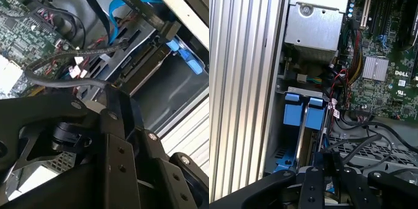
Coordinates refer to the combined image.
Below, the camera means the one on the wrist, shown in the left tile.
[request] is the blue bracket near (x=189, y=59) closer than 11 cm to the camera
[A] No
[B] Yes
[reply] A
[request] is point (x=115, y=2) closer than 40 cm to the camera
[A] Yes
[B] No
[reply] A
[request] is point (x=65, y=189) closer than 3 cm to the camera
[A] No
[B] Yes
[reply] A
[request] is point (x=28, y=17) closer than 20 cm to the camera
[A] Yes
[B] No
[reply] B
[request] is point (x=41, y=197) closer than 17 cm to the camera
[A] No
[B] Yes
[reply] B
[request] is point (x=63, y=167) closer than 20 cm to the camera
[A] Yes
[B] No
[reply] B
